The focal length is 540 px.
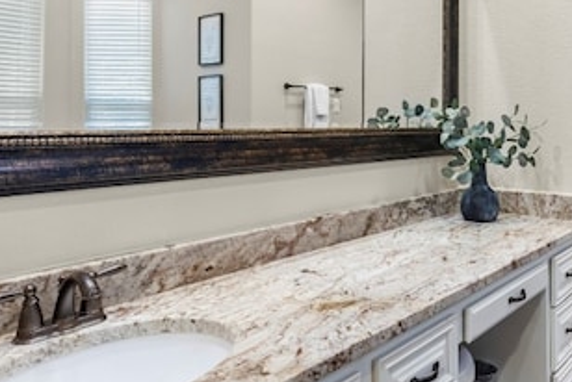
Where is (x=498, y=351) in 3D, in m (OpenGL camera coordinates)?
(0.74, -0.55, -1.85)

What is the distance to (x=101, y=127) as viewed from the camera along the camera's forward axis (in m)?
1.24

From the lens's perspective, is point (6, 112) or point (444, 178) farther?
point (444, 178)

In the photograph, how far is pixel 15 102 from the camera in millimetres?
1114

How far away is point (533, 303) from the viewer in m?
1.72

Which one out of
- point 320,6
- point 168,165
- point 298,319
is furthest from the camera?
point 320,6

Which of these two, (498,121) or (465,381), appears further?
(498,121)

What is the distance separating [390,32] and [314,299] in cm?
113

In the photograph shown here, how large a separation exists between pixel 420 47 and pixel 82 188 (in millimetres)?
1377

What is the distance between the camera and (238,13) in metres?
1.45

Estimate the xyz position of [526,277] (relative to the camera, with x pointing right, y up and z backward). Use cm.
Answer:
(72, -26, -157)

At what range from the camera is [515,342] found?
1.79 metres

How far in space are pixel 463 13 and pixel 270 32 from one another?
3.54ft

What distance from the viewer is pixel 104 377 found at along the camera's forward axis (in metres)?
1.12

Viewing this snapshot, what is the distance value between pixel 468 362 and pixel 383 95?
94 cm

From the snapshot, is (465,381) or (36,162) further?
(465,381)

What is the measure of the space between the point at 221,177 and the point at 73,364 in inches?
21.0

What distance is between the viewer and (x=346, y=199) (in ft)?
5.92

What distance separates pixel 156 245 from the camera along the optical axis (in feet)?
4.35

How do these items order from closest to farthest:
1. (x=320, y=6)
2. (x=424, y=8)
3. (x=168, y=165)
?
(x=168, y=165), (x=320, y=6), (x=424, y=8)

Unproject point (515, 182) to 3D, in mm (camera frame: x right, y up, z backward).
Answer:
(957, 31, -2145)

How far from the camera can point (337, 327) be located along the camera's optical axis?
1.05 m

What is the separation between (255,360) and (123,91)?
2.22 feet
